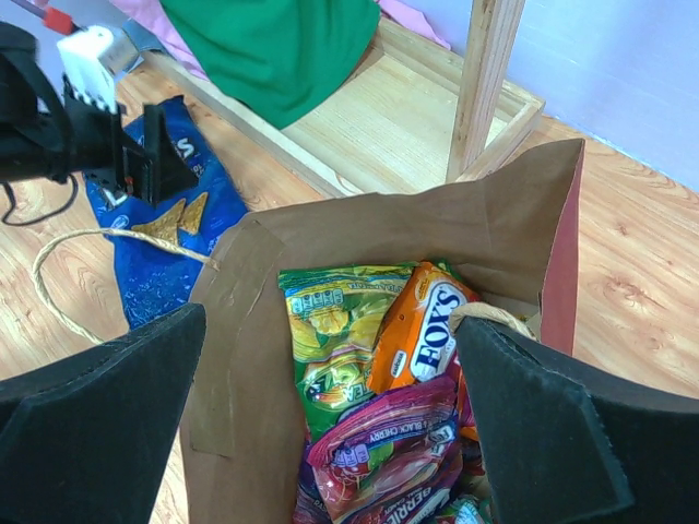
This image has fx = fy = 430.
[request] Would it be false to say the wooden post near (494, 26) is to the left of the green packet near (339, 306) from the camera's view?
[reply] yes
[request] Split the photo with one vertical cut so the wooden post near (494, 26) and the green packet near (339, 306) land in different parts: is the green packet near (339, 306) in the right or left part?
[reply] left
